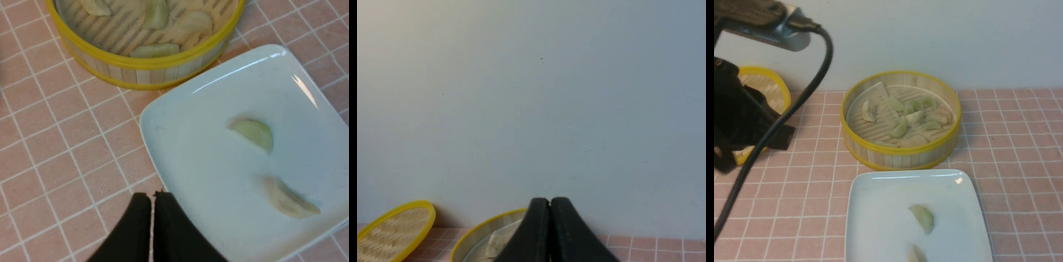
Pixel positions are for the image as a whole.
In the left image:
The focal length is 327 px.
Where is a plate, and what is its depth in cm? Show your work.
Pixel: (201, 163)
Edges: (196, 77), (320, 240)
Size in pixels = sqrt((320 - 196)^2 + (240 - 77)^2) = 205 px
Physical size ≈ 24.3 cm
Distance = focal length * physical size / size in pixels = 327 * 24.3 / 205 = 38.8 cm
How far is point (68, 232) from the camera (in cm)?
39.5
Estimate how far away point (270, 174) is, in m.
0.41
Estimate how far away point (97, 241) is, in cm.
39.2
